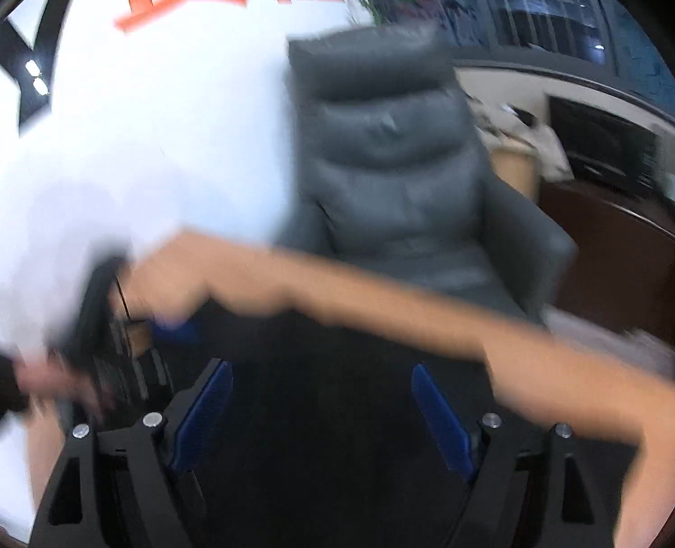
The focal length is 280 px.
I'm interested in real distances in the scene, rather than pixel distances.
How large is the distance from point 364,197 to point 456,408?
0.674m

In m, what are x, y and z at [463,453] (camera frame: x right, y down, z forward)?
(0.041, 0.055, 0.067)

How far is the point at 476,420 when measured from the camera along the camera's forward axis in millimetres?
76

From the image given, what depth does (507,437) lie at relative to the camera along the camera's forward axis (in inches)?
2.55

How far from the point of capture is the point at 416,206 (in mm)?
693

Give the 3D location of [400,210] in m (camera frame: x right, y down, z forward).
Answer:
(0.165, -0.168, 0.699)

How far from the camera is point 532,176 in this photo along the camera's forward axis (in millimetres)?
794

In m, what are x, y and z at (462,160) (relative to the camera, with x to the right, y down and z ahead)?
(0.342, -0.311, 0.655)

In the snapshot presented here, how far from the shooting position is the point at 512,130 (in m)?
0.798

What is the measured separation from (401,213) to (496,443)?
2.232 ft

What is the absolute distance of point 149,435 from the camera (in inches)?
2.36

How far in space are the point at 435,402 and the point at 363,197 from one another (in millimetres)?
665

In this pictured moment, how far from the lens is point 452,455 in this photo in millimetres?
73

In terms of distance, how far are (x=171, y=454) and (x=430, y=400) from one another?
0.317 ft

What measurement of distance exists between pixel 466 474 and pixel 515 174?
1069 mm

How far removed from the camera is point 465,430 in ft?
0.239

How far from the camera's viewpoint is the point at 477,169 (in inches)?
25.47
